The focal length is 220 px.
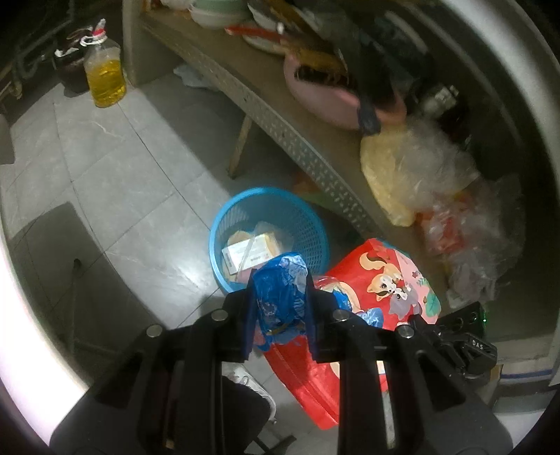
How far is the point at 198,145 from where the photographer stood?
2.179 feet

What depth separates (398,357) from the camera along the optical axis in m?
0.06

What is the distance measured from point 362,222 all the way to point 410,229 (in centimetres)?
10.5

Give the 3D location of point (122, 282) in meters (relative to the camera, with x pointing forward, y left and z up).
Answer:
(0.461, 0.439, -0.166)

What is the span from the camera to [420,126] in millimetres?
296

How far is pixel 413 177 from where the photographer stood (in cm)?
30.1

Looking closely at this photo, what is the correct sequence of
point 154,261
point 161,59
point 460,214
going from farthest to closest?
point 161,59 → point 154,261 → point 460,214

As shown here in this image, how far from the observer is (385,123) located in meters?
0.31

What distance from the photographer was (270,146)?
0.76m

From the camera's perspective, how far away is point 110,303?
426mm

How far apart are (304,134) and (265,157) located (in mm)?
420

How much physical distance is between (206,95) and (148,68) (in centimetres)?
30.8

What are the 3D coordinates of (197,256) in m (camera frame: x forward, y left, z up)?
(0.565, 0.231, -0.094)

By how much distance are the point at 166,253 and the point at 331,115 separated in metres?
0.53

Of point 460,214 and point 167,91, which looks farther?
point 167,91

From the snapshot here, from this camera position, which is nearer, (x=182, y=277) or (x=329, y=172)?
(x=329, y=172)

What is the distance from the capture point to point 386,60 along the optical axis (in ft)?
1.20

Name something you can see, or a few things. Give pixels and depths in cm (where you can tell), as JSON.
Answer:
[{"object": "low shelf", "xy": [277, 116], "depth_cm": 33.4}, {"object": "crumpled blue wrapper", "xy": [278, 298], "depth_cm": 10.8}, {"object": "pink tub", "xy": [326, 102], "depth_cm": 29.7}, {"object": "blue basket", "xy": [308, 224], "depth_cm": 48.0}, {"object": "gray tile floor", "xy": [116, 168], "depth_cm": 53.6}, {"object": "big red bag", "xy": [382, 284]}]
